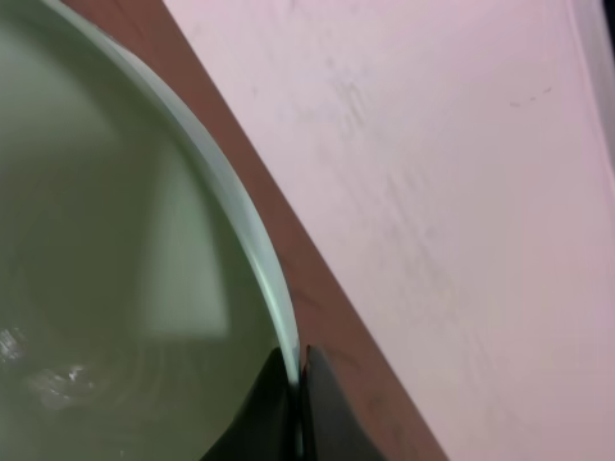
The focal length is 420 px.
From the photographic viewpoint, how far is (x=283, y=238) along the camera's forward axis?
0.54 metres

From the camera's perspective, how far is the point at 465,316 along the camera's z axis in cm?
59.8

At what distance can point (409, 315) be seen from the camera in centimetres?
63.0

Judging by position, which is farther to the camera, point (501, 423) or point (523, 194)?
point (501, 423)

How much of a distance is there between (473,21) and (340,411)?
16.30 inches

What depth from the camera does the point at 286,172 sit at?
0.55 m

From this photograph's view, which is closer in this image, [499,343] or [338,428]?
[338,428]

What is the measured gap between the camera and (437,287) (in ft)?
1.91

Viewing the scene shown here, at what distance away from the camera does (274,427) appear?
0.210 feet

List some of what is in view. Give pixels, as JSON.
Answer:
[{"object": "pale mint-green round plate", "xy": [77, 256]}]

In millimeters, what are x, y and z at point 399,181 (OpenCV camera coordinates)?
(110, -59, 503)

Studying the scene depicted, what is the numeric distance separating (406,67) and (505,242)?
242mm

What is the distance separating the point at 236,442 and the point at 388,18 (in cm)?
42.6

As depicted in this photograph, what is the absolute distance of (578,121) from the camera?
0.41 meters

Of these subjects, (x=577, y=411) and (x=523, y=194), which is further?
(x=577, y=411)

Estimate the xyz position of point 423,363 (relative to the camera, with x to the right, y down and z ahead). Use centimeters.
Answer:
(18.8, 21.6, 68.4)

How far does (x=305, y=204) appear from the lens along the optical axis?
567mm

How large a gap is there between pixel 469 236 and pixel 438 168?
0.328 ft
